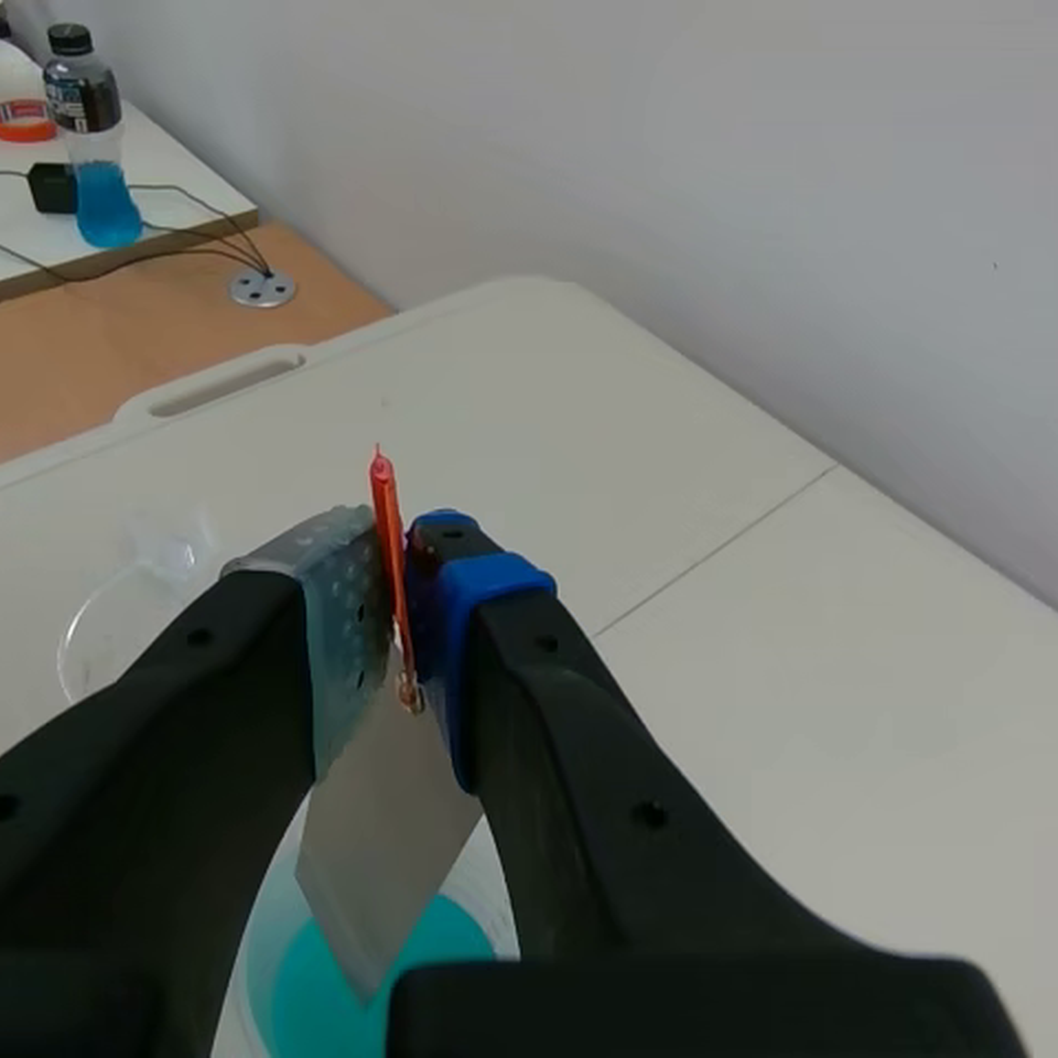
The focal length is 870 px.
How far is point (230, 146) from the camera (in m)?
1.091
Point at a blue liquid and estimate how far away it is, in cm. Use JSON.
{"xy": [109, 221], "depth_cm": 97.8}
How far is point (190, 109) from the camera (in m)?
1.123
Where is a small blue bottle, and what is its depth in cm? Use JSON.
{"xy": [80, 82], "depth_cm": 85.4}
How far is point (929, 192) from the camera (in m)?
0.504
